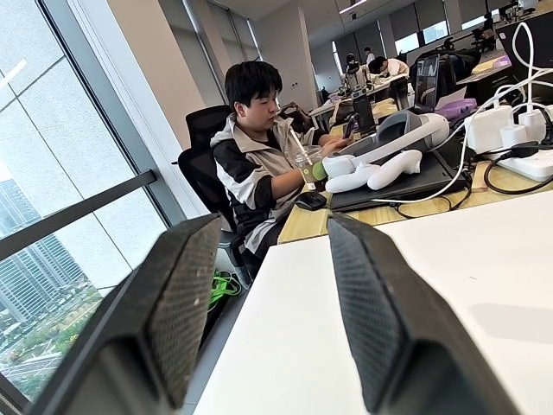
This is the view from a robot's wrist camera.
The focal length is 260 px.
What's the range from the camera to pixel (x=321, y=379)? In inches, please. A rough figure will do. Return JSON. -> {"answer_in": 11}
Less than 30 inches between the lens and pixel (x=466, y=273)? Return JSON. -> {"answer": true}
Which one is deeper in the image, pixel (x=112, y=360) or pixel (x=212, y=399)? Return JSON. -> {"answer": "pixel (x=212, y=399)"}
Who is nearer to the camera, pixel (x=257, y=162) or pixel (x=116, y=54)? Return JSON. -> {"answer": "pixel (x=257, y=162)"}
